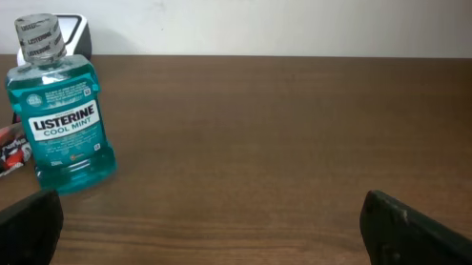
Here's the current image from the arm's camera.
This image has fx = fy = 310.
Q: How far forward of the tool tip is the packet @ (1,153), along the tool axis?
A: Approx. 19.8 centimetres.
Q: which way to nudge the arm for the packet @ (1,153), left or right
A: Left.
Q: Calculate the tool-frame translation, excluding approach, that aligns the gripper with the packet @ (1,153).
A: Left by 22.4 centimetres / down by 12.5 centimetres.
